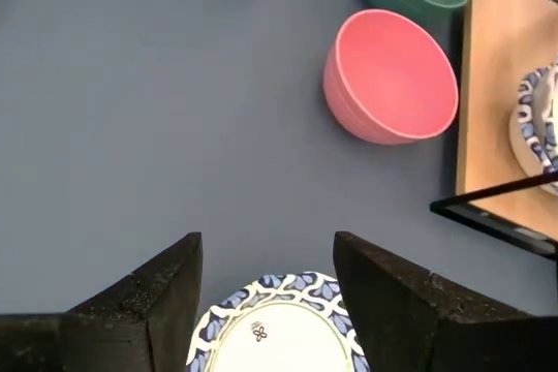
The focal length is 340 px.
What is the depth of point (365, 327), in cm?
8.6
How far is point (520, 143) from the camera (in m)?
0.379
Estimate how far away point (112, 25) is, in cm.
34.7
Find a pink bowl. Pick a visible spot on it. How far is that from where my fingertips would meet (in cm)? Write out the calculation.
Where the fingertips would meet: at (269, 246), depth ≈ 11.0 cm
Pink bowl: at (391, 88), depth ≈ 41.5 cm
Ahead = object depth − fingertip depth = 41.5 − 11.0 = 30.5 cm
Right of the fingertips ≈ 18.0 cm
Down from the fingertips ≈ -14.4 cm
Distance = √(ahead² + right² + down²) = √(30.5² + 18.0² + (-14.4)²) = 38.2 cm
